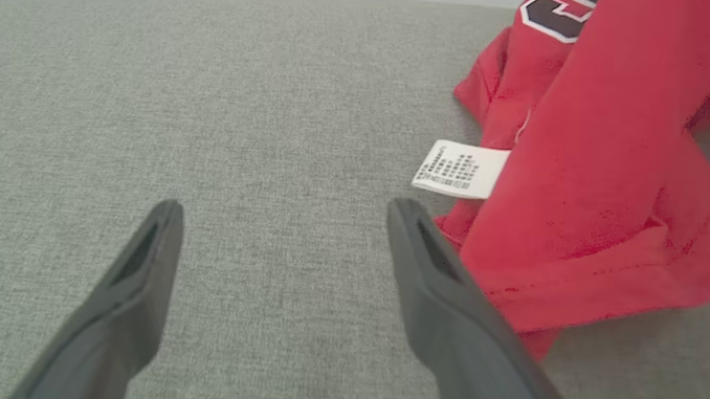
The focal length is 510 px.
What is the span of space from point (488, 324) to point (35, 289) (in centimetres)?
16.8

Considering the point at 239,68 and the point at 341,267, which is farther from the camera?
the point at 239,68

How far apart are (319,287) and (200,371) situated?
0.175ft

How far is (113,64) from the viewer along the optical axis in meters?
0.282

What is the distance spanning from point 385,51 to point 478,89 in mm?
78

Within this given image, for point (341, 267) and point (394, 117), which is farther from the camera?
point (394, 117)

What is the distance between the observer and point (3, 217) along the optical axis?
191 millimetres

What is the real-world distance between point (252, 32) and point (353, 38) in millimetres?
67

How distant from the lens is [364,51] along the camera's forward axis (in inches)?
12.83

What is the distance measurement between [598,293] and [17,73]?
305 mm

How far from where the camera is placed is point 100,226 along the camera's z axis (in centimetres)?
19.5

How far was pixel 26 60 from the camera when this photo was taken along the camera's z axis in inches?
11.01

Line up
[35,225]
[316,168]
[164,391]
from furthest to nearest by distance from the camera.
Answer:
[316,168]
[35,225]
[164,391]

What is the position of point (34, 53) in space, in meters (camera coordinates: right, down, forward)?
(-0.198, -0.091, 0.287)

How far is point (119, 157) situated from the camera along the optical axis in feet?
0.734

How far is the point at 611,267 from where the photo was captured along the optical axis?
0.541 ft

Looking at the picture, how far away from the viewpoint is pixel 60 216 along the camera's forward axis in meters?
0.195

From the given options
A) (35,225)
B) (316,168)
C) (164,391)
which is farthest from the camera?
(316,168)

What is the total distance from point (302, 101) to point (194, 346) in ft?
0.489

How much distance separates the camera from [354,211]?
22.0cm

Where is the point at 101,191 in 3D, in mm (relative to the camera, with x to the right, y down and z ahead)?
(-111, -4, 208)

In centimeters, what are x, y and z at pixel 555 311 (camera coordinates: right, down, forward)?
(5.9, 3.3, 15.9)

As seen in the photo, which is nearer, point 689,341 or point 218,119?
point 689,341
